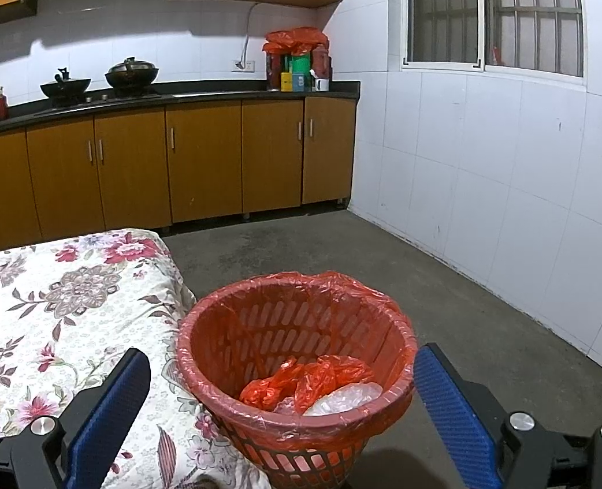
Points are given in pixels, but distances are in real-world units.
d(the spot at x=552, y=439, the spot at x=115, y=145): 1.89 metres
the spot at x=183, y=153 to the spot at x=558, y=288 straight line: 1.86 metres
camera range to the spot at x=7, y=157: 1.30 metres
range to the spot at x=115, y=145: 1.57 metres
